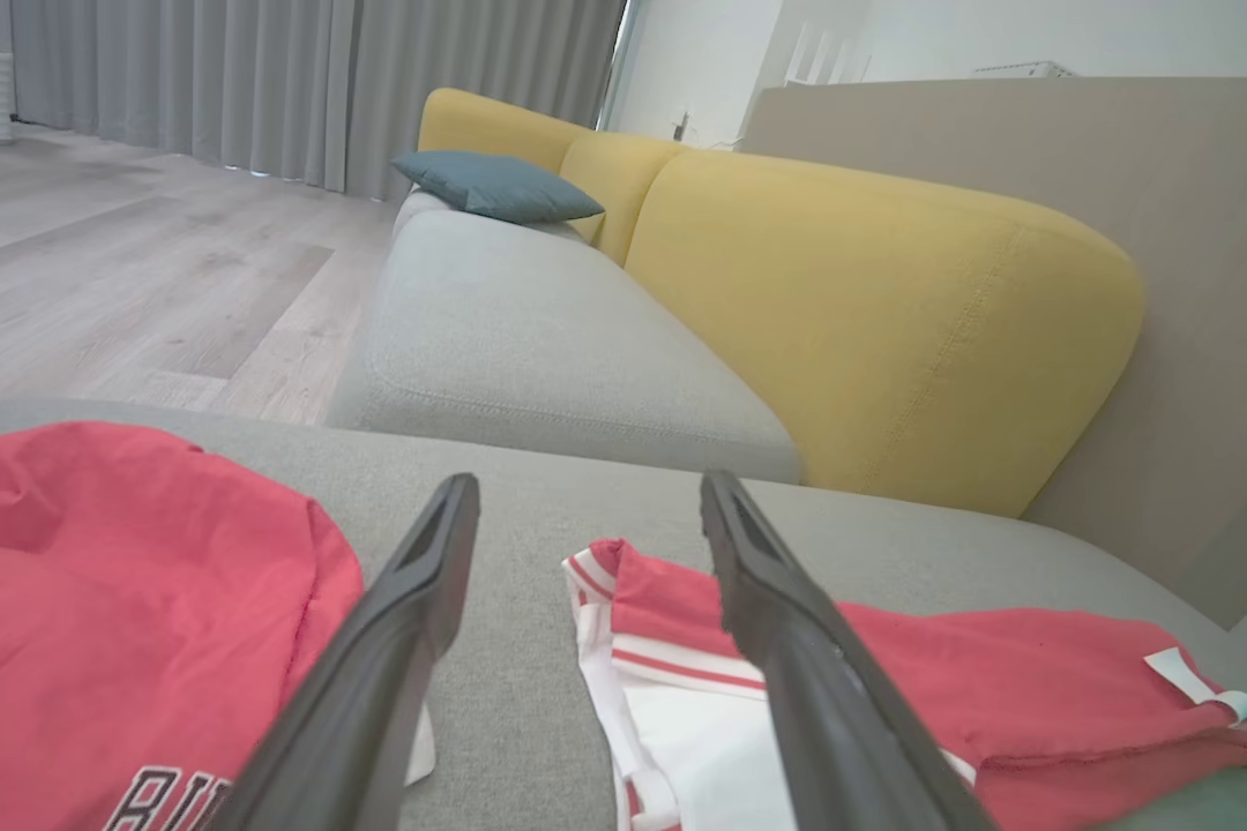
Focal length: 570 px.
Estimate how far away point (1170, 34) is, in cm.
88.1
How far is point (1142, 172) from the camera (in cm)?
70.2
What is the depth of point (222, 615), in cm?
20.5
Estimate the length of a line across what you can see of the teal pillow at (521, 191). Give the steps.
Actual size ≈ 65.4 cm
Opposite edges: (392, 163), (602, 209)
Apparent size = √((602 - 392)² + (209 - 163)²) = 215 px
